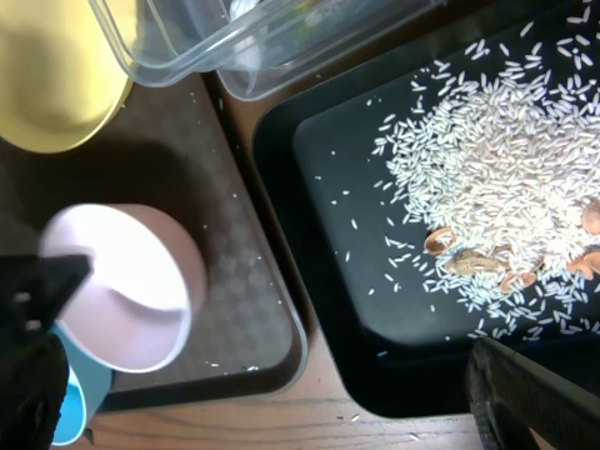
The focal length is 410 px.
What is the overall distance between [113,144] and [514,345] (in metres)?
0.289

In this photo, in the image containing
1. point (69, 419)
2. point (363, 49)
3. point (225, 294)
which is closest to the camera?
point (363, 49)

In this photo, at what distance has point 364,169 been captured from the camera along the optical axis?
0.238 meters

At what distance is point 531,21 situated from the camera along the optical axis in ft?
0.643

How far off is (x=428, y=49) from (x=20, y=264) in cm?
26.9

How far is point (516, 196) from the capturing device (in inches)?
8.39

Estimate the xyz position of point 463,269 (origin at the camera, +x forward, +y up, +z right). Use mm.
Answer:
(235, -25, 90)

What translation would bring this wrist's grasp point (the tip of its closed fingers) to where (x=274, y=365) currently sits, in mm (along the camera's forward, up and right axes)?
(200, -67, -10)

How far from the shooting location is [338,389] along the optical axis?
28.5 cm

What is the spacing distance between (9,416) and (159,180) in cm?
22.3

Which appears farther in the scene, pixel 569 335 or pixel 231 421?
pixel 231 421

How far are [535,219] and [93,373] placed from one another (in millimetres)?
327

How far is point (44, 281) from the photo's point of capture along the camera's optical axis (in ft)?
0.817

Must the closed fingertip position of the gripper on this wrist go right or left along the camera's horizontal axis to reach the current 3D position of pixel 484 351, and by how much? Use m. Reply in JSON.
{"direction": "right", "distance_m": 0.050}

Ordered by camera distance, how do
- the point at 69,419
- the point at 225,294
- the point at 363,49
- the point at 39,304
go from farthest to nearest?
the point at 69,419
the point at 225,294
the point at 39,304
the point at 363,49

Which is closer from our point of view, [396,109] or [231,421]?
[396,109]

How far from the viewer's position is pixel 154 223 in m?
0.257

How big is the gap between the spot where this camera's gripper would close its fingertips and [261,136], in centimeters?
14.7

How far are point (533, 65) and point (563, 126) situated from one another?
0.032 m

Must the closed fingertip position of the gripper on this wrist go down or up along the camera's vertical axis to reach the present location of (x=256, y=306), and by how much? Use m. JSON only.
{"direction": "down", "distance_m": 0.023}

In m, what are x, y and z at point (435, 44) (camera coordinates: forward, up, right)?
(0.208, 0.090, 0.067)

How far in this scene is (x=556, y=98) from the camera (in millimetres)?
202

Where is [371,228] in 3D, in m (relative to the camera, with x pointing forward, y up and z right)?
(0.246, -0.002, 0.042)

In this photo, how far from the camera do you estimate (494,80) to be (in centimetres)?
20.7

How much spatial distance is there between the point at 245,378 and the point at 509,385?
0.821 ft

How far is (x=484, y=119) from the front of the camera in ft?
0.693

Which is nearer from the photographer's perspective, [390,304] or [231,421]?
[390,304]
